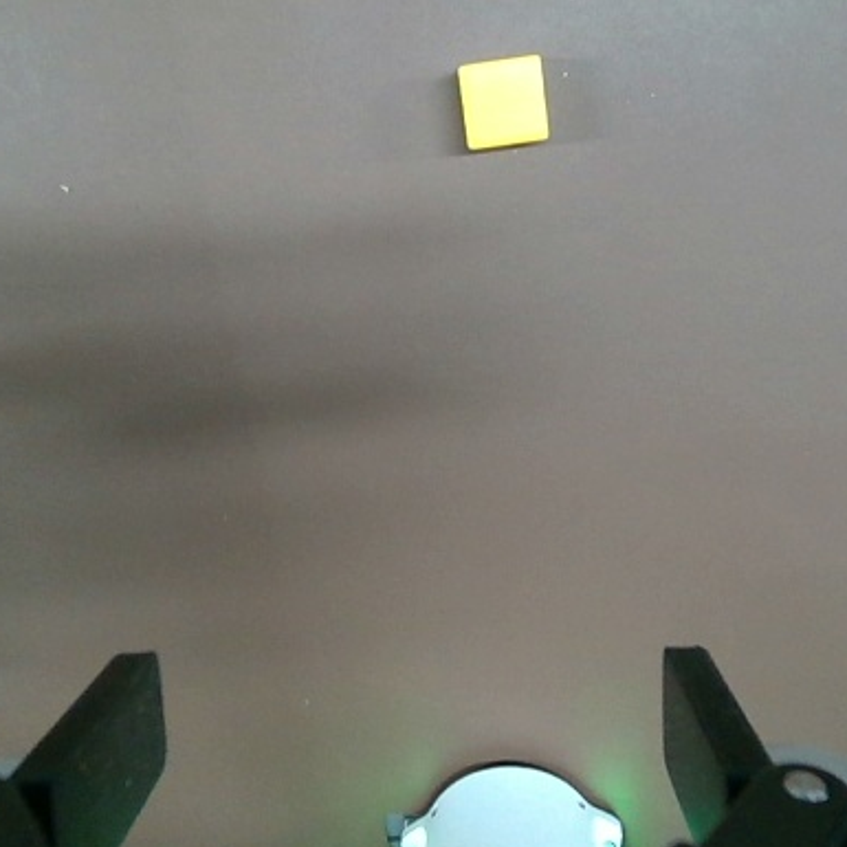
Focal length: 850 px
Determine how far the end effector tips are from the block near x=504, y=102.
Approx. 42 centimetres.

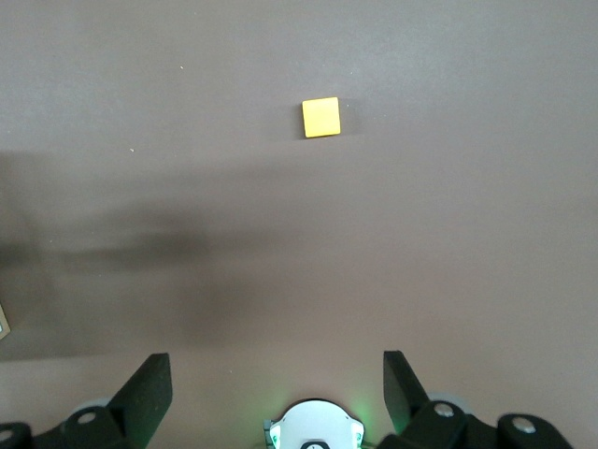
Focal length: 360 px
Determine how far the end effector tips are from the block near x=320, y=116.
Approx. 42 centimetres.

